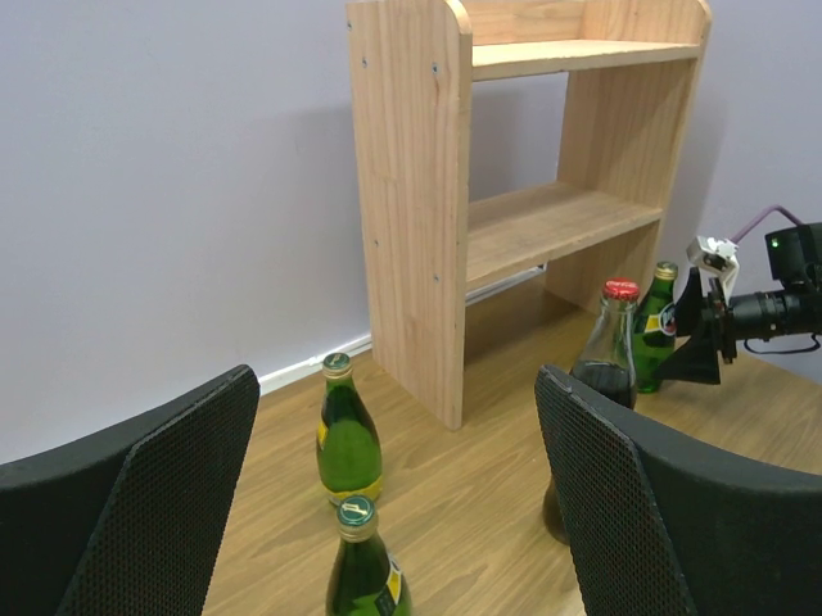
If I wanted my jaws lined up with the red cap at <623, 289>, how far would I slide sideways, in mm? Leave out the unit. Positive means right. 166
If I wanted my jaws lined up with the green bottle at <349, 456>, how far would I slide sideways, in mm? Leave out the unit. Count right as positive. -59
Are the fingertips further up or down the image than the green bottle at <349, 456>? up
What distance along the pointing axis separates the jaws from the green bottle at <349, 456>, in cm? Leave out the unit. 13.5
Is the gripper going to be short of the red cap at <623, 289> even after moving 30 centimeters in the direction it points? nope
